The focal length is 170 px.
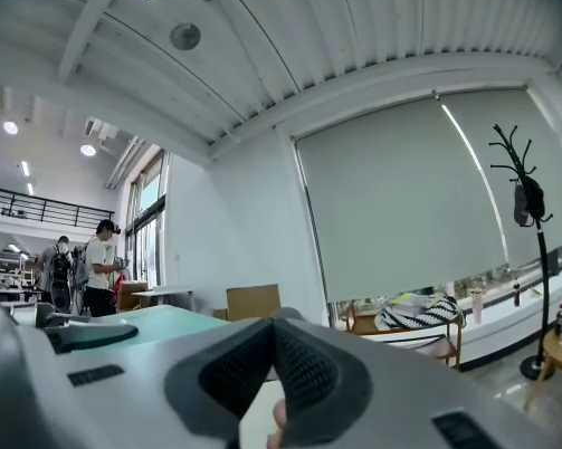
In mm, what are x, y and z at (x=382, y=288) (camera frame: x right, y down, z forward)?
(849, 519, 1228)

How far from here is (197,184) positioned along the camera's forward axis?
2.23 metres

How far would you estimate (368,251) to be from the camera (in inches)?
52.61

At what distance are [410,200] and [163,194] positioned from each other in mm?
4196

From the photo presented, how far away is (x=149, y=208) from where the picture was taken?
138.38 inches

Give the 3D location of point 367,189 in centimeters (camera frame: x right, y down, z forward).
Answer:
(76.8, -32.0, 142.1)

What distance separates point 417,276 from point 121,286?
352.7cm

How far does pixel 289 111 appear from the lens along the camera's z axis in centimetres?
161.1

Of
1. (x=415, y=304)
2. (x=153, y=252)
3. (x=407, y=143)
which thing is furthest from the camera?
(x=153, y=252)

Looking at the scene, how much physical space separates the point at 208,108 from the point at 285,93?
845 mm

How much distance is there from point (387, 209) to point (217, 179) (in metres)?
1.92

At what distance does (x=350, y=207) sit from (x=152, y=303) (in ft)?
9.33

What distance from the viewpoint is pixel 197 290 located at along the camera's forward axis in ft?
6.25

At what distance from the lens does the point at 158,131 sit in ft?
4.70

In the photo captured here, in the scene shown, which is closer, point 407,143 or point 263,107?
point 407,143

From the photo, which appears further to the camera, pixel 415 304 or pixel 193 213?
pixel 193 213

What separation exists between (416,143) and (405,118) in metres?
0.30

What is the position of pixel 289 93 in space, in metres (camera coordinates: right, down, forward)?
(0.109, -1.426, 1.594)

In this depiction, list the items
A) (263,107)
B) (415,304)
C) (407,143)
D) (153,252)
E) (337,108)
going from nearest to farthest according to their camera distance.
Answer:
(415,304), (407,143), (337,108), (263,107), (153,252)

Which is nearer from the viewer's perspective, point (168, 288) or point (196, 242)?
point (168, 288)

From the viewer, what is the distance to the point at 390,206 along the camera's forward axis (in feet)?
4.30

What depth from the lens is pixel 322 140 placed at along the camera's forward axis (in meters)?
1.69

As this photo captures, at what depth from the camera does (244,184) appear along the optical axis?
5.972ft
